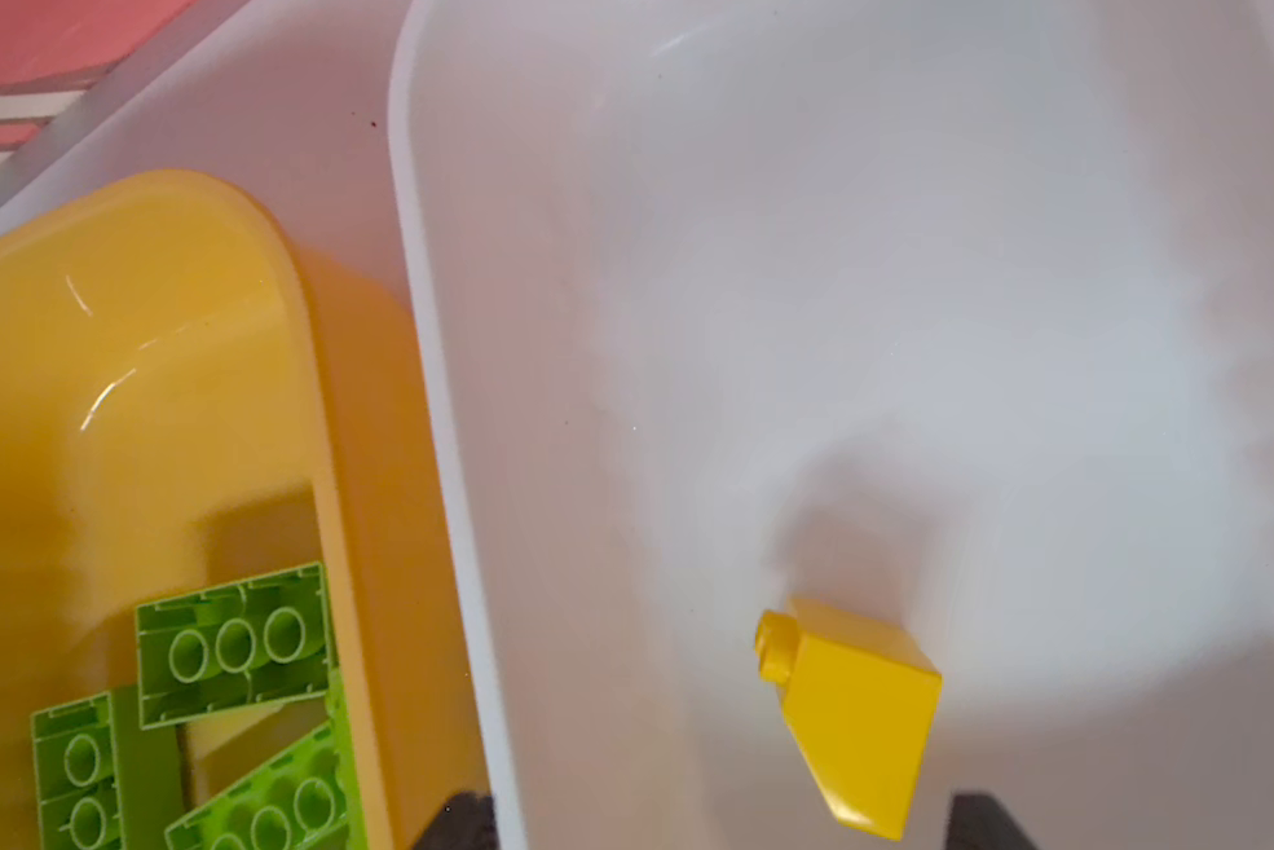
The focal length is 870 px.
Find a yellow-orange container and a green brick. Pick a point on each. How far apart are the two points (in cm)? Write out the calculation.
Yellow-orange container: at (129, 412), depth ~ 27.9 cm
Green brick: at (104, 762), depth ~ 24.5 cm
Offset in the image plane ~ 9.2 cm
Depth offset = 27.9 - 24.5 = 3.4 cm
Total distance = sqrt(offset in the image plane**2 + depth offset**2) = sqrt(9.2**2 + 3.4**2) = 9.8 cm
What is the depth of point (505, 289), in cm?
19.9
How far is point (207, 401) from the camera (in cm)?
27.2
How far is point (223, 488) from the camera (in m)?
0.267
